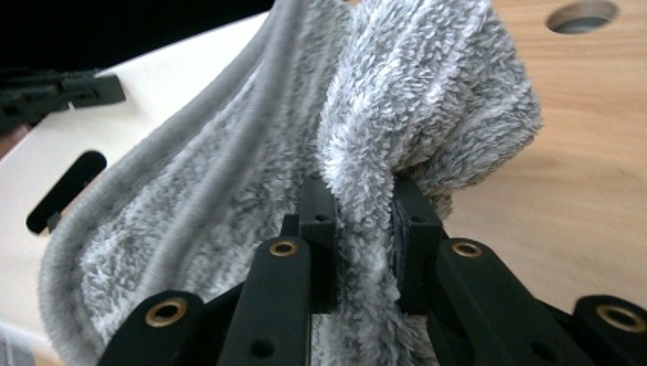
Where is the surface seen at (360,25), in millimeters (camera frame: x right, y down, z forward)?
(12, -51, 107)

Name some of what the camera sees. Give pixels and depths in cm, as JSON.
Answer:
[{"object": "towel", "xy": [412, 99], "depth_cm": 8.8}]

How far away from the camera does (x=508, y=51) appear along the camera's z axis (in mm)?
91

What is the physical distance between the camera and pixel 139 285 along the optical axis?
0.121m

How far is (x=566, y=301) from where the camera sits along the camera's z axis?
173mm

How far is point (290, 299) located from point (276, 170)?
6.3 cm

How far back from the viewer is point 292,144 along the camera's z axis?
119 millimetres

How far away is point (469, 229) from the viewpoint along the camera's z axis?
219mm

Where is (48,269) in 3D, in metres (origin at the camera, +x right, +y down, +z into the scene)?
(-0.111, 0.035, 0.133)

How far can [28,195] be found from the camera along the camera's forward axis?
0.271 metres

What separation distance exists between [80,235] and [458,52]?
0.515 ft

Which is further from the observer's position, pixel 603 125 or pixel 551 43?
pixel 551 43

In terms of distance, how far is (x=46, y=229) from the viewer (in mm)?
283

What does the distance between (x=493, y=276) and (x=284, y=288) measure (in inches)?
1.55

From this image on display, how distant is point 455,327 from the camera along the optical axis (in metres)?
0.065

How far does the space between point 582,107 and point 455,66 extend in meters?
0.211

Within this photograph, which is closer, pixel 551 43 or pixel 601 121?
pixel 601 121

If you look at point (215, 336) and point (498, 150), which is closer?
point (215, 336)
